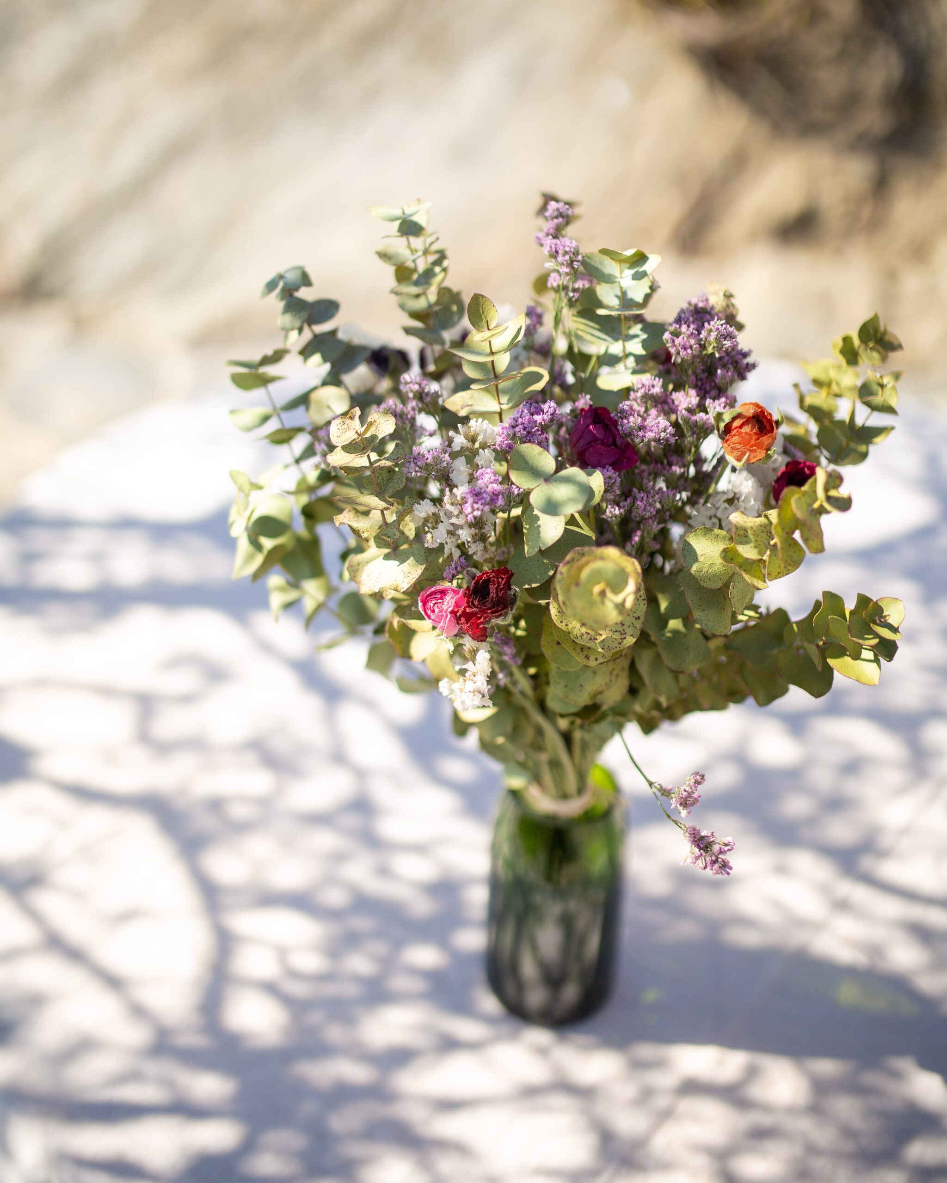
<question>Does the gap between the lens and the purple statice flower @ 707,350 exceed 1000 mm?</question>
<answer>no</answer>
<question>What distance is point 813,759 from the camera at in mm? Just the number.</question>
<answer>1082</answer>
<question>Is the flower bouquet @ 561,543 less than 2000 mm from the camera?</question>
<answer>yes</answer>
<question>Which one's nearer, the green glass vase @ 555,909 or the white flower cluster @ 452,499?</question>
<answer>white flower cluster</answer>
